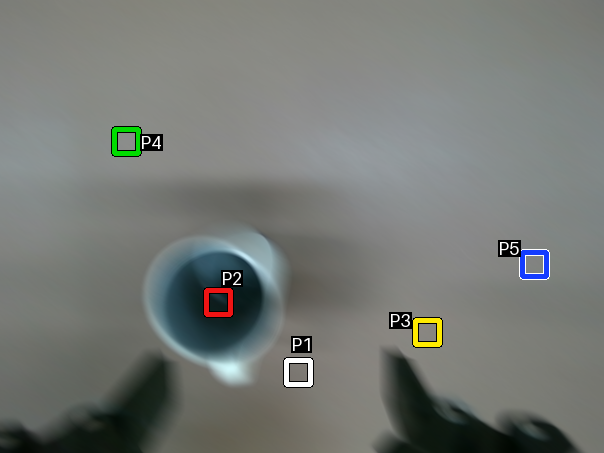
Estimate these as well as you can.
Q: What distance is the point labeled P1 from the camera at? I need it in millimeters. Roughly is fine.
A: 342
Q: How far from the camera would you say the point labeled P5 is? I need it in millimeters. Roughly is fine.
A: 320
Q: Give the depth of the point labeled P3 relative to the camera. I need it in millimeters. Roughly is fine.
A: 332
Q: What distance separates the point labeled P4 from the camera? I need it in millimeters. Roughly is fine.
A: 313
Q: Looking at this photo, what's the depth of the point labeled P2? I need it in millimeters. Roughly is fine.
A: 328
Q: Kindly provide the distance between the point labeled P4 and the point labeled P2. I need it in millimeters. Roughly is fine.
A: 162
